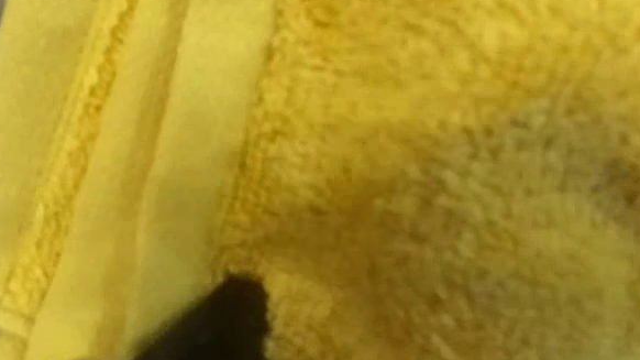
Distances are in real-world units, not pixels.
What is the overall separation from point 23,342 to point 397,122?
3.04 inches

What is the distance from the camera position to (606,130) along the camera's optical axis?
139 millimetres

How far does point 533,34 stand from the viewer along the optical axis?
13.8 centimetres

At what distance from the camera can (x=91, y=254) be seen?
144 millimetres

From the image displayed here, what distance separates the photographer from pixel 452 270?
14.1 cm

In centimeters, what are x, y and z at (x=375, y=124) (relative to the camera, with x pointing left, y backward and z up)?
(-1.0, -14.3, 1.0)

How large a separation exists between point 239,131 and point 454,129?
0.038 m

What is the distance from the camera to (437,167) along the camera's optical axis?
0.464ft

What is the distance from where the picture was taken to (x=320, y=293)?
14.5 cm

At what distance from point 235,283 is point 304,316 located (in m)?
0.016

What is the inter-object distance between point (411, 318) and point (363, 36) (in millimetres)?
50

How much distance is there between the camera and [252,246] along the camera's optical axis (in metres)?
0.145

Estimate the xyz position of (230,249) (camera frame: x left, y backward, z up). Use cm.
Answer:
(1.6, -14.4, -1.2)

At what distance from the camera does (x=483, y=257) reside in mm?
141

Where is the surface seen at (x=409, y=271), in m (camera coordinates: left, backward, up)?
(-0.016, -0.142, -0.016)

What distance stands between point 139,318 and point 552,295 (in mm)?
72

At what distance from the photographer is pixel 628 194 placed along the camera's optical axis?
14.0cm
